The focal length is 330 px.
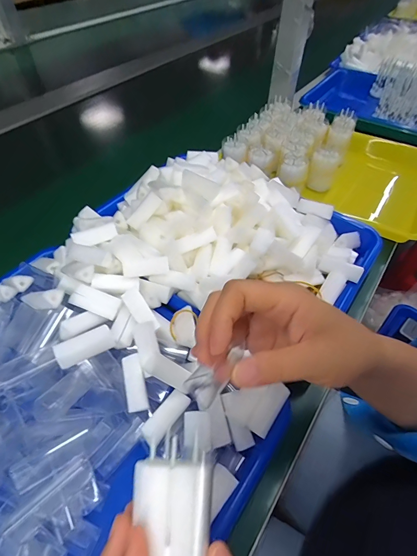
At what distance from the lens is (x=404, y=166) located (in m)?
0.608

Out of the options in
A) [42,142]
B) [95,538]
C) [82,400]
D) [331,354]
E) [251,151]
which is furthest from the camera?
[42,142]

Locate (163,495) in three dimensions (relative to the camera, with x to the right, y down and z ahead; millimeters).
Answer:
(-22, 107, 160)

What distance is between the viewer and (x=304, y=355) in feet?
0.646

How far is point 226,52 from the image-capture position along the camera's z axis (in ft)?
7.378

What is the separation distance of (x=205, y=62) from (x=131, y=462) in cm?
264.3

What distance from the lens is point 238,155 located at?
498 mm

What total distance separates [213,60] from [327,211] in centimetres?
235.6

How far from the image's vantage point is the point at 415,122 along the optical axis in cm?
65.6

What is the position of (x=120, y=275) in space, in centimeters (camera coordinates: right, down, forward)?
(-8.7, -0.3, 32.5)

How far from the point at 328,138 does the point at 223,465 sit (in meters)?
0.519

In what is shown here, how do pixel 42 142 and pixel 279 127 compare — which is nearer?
pixel 279 127

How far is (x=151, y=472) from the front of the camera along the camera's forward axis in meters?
0.165

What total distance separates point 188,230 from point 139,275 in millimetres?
77

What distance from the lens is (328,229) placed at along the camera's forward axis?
1.369 ft

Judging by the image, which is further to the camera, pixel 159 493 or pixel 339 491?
pixel 339 491

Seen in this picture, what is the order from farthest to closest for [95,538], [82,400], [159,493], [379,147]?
[379,147] > [82,400] > [95,538] > [159,493]

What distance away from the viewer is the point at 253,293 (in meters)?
0.203

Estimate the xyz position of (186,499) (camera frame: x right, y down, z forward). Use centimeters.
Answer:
(-1.1, 11.0, 16.1)

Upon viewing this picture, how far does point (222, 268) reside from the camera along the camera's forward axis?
362 millimetres

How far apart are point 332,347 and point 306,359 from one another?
0.018m

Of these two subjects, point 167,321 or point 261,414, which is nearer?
point 261,414

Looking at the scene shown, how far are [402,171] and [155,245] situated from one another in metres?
0.527
